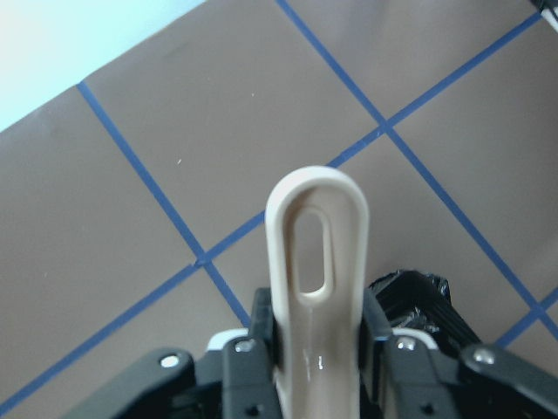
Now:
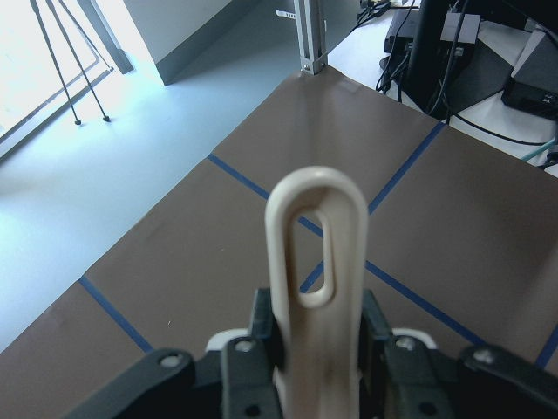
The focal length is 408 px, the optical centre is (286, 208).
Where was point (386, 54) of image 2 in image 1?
out of view
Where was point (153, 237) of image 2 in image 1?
[172, 58]
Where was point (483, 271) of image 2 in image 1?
[527, 194]
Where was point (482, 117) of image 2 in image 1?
out of view
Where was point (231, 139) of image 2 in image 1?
out of view
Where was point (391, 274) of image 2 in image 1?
[432, 172]
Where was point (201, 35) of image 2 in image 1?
out of view
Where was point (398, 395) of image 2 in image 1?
on the gripper
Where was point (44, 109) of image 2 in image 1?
out of view
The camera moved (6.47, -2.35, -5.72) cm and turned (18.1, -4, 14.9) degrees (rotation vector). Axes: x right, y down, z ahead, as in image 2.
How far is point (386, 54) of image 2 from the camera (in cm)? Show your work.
In image 1: out of view, so can't triangulate
Estimated depth ≈ 73.5 cm
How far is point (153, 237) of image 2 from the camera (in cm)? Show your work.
In image 1: (172, 58)
Lens distortion: small
With the camera's turn undone = (172, 58) rotated by (-18.1, 4, -14.9) degrees = (191, 221)
Parallax in x = 191 - 153 = 38 px
Pixels from centre = 191 - 286 = -95 px
Depth = (focal length * move right - pixels from centre * move ahead) / parallax = (408 * 6.47 - (-95) * (-5.72)) / 38 = (2639.76 - 543.4) / 38 = 2096.36 / 38 = 55.2 cm
